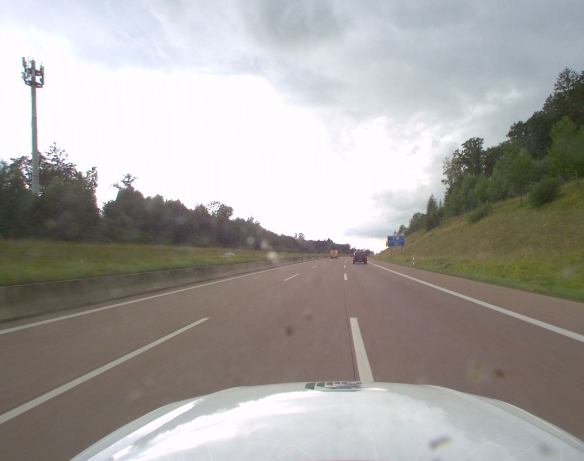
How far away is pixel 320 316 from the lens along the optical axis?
836cm

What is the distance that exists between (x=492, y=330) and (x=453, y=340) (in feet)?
4.28

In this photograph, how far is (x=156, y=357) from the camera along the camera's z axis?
5.26 metres

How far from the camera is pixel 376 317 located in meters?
7.78

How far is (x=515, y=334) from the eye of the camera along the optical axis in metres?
5.79

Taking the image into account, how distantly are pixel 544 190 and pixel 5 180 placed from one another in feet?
223

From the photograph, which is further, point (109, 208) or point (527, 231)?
point (109, 208)

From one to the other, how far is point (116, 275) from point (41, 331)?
5799mm

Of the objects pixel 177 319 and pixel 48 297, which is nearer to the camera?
pixel 177 319

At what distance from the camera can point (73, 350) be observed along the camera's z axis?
5877mm

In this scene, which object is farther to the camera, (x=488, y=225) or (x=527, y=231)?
(x=488, y=225)

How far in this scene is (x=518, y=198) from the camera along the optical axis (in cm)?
5008

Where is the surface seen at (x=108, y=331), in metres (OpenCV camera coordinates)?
(-3.58, 1.99, 7.26)

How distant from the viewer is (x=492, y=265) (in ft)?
75.7

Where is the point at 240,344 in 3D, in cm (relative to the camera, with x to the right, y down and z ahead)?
(-83, 189, 584)

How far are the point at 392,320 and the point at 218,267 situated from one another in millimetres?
17396

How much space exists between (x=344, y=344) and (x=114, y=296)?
9923mm

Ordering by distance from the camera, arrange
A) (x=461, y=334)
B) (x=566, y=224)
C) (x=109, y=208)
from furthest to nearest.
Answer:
(x=109, y=208), (x=566, y=224), (x=461, y=334)

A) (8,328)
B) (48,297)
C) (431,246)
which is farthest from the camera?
(431,246)

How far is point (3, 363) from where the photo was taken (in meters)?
5.38

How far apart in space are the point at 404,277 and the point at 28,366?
1854cm

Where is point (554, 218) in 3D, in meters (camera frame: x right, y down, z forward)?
(22.76, -1.03, 27.94)

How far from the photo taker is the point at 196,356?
17.3 ft
